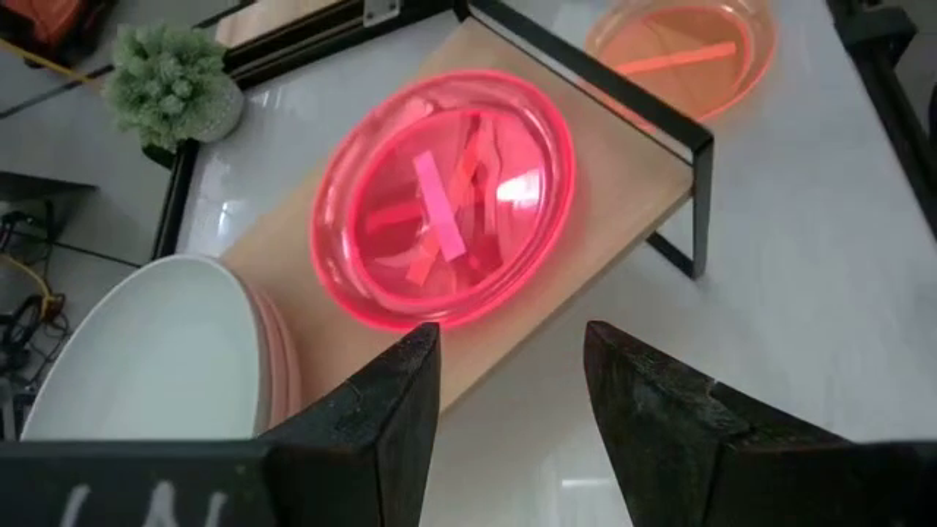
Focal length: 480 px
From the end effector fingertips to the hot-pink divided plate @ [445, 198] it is 17.3cm.
